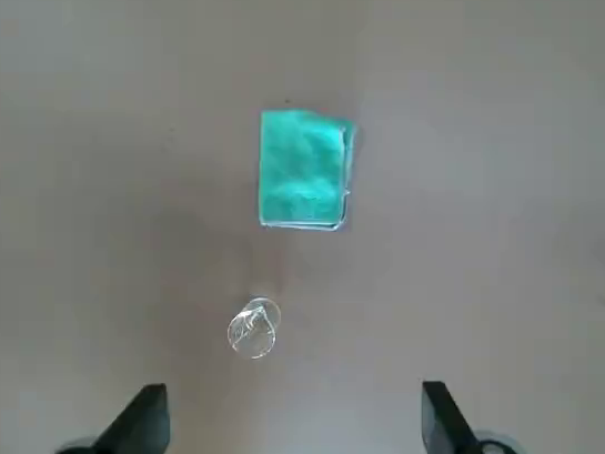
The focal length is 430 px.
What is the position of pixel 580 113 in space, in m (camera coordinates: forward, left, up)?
(0.517, -0.345, 0.141)

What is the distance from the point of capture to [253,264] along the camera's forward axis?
0.588m

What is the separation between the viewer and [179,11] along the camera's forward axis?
551 millimetres

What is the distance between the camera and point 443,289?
56.6 cm

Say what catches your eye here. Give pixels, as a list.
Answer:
- fragile glass beaker [254,330]

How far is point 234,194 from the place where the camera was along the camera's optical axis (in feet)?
1.893

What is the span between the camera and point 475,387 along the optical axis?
0.581 meters

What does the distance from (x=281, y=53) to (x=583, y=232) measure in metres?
0.450

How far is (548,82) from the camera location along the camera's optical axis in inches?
20.33

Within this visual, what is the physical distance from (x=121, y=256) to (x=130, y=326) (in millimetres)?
102

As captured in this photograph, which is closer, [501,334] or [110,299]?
[501,334]

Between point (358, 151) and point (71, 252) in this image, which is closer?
point (358, 151)

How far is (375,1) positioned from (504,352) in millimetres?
487

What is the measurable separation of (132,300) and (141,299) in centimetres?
1.3

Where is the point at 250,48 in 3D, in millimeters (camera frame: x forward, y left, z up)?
(548, 65, 226)

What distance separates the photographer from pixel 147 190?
0.589 m

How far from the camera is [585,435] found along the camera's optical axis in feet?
1.885
